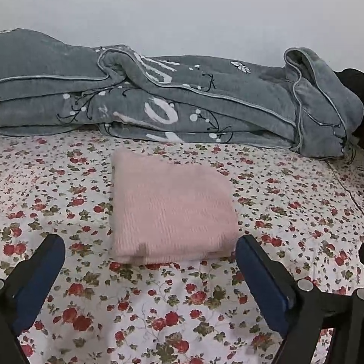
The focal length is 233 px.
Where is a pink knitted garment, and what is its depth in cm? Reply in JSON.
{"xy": [171, 208], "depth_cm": 34.1}
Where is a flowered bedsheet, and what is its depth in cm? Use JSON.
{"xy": [3, 206], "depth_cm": 38.4}
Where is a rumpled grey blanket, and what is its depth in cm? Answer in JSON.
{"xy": [116, 99], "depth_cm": 59.2}
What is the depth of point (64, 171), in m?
0.500
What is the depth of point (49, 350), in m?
0.213
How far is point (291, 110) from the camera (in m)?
0.626
